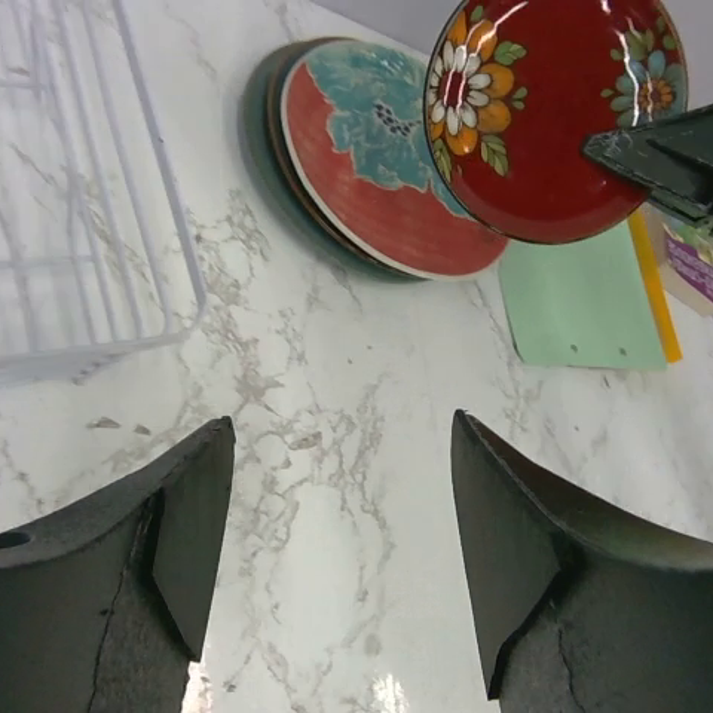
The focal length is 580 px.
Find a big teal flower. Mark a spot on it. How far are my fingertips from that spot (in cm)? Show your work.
Where the fingertips would meet: at (341, 431), depth ≈ 14.9 cm
Big teal flower: at (654, 89), depth ≈ 34.3 cm
Ahead = object depth − fingertip depth = 34.3 − 14.9 = 19.4 cm
Right of the fingertips ≈ 18.4 cm
Down from the fingertips ≈ -17.8 cm
Straight-line distance = √(ahead² + right² + down²) = √(19.4² + 18.4² + (-17.8)²) = 32.1 cm
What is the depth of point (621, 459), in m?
0.56
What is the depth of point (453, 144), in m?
0.34
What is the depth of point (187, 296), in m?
0.37
